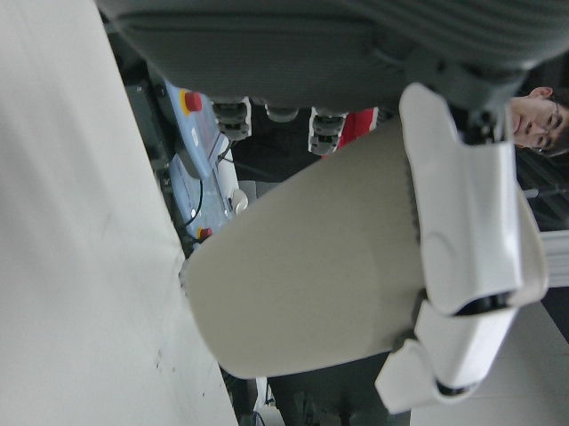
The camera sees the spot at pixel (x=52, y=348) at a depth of 282 mm.
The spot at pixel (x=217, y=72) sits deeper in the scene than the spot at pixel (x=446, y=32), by 22 mm.
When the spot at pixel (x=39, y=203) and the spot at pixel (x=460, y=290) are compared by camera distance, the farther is the spot at pixel (x=39, y=203).
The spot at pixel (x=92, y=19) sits 368 mm from the camera.
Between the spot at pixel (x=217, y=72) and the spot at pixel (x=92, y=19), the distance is 358 mm.
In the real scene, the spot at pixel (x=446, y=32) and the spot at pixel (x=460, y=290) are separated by 46 mm, point to point.
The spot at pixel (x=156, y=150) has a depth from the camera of 553 mm.
